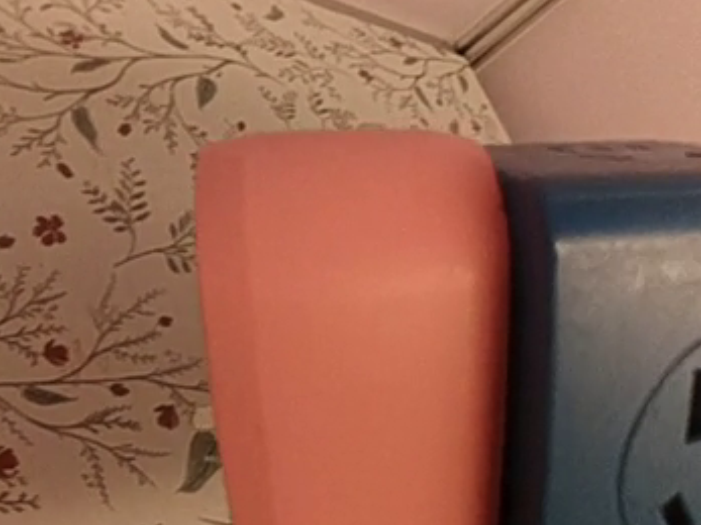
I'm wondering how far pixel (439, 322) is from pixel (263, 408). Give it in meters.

0.018 meters

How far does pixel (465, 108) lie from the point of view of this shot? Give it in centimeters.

65.3 centimeters

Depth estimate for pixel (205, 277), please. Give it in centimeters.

6.2 centimeters

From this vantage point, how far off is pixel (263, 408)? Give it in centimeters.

6.3 centimeters

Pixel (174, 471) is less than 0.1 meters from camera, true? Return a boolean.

false

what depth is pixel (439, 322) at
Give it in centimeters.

6.2 centimeters

